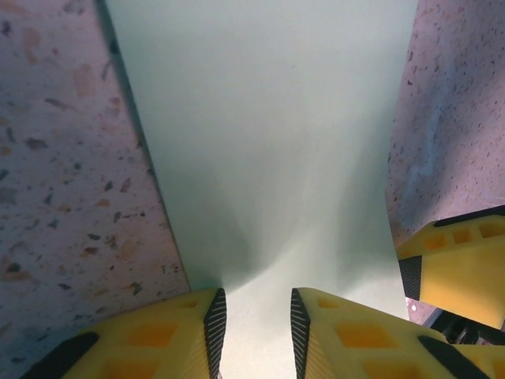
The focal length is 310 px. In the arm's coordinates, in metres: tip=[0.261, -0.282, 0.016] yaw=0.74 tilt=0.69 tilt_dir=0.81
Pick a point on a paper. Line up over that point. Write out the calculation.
Paper: pixel (268, 142)
Where the gripper would land: (242, 289)
Error right in the image ≈ 0.009 m
Error up in the image ≈ 0.047 m
Image right, in the arm's axes = (cos(yaw), sin(yaw)) = (cos(0.74), sin(0.74)) = (0.738, 0.674)
Image up, in the arm's axes = (-sin(yaw), cos(yaw)) = (-0.674, 0.738)
Move = error right × image right + error up × image up = 0.009 × (0.738, 0.674) + 0.047 × (-0.674, 0.738) = (-0.025, 0.041) m
New position = tip + move = (0.261, -0.282) + (-0.025, 0.041) = (0.236, -0.241) m
Length of the move = √((-0.025)² + 0.041²) = 0.048 m
Lined up before moving (within 0.02 m)? 0.048 ≥ 0.02, so no
